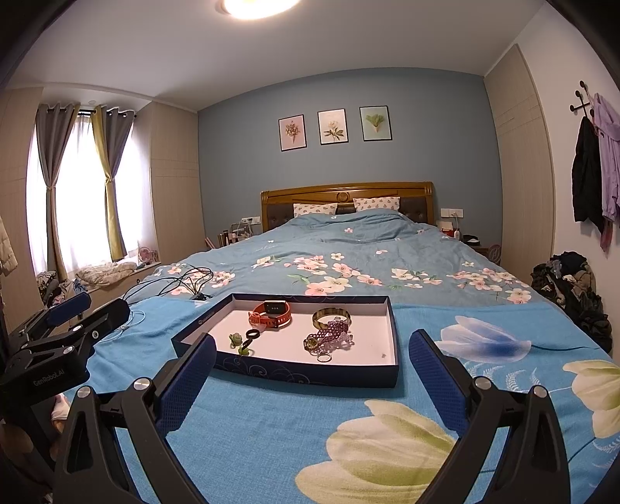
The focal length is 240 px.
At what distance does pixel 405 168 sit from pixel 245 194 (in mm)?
1818

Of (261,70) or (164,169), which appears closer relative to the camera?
(261,70)

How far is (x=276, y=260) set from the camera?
972 millimetres

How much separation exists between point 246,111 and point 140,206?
1.673 meters

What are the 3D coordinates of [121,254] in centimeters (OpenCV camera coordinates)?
(-204.4, -15.3, 195.6)

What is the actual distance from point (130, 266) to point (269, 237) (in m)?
1.512

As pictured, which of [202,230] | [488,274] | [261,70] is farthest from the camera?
[202,230]

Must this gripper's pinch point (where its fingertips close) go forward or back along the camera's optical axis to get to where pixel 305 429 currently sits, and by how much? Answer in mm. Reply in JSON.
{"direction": "forward", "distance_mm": 55}

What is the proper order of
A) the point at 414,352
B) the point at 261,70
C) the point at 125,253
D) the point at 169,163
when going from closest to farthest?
the point at 414,352 < the point at 261,70 < the point at 125,253 < the point at 169,163

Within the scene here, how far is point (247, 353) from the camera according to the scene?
1.008ft

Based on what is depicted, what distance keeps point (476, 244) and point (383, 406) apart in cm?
239.1

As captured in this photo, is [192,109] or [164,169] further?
[192,109]

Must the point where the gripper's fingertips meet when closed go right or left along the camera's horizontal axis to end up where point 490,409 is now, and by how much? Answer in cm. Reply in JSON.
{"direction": "right", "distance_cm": 5.3}

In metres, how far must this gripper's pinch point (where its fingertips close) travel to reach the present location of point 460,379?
0.082

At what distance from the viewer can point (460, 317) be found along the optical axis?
33.6cm

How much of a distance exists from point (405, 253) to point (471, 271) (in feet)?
1.291

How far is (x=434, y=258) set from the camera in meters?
1.035

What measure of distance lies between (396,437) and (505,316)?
0.310 m

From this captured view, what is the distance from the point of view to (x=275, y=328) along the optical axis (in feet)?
1.222

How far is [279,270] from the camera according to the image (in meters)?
0.806

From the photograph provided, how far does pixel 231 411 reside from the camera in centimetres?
20.6

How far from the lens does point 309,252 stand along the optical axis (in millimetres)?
1051

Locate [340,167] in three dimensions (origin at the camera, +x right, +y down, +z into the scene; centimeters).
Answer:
(30.3, -103.4, 228.3)

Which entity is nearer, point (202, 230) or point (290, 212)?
point (290, 212)

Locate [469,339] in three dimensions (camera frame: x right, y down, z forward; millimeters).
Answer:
(226, 101, 276)

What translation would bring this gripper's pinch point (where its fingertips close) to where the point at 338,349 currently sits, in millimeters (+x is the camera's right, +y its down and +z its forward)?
(36, 73, 178)

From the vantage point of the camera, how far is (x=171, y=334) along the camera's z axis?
1.170 ft
